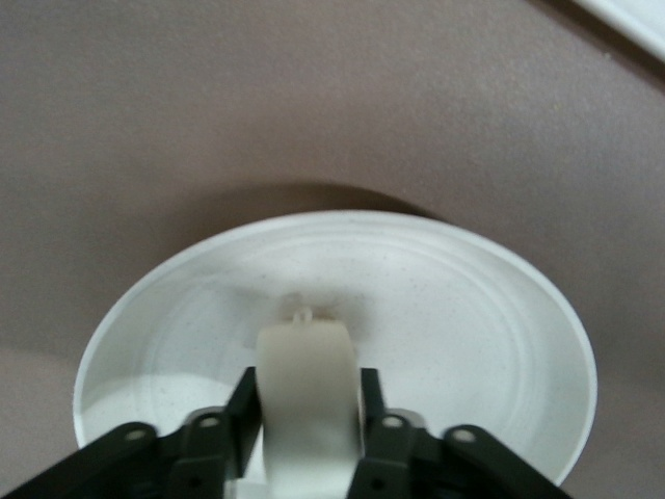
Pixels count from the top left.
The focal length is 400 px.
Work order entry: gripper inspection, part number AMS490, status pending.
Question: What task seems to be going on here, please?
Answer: The gripper seems to be picking up a pale object from a white dish or placing it there.

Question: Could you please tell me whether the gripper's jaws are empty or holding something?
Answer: The gripper's jaws are holding a pale, off-white object.

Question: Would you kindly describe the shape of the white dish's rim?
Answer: The rim is rounded and looks like an oval from this angle.

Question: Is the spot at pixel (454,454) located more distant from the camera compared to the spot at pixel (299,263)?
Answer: no

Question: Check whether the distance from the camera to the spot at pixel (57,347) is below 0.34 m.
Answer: yes

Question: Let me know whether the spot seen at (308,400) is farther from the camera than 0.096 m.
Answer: yes

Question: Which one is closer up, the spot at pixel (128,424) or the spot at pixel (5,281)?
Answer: The spot at pixel (128,424) is nearer the lens.

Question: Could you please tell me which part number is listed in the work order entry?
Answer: The part number listed is AMS490.

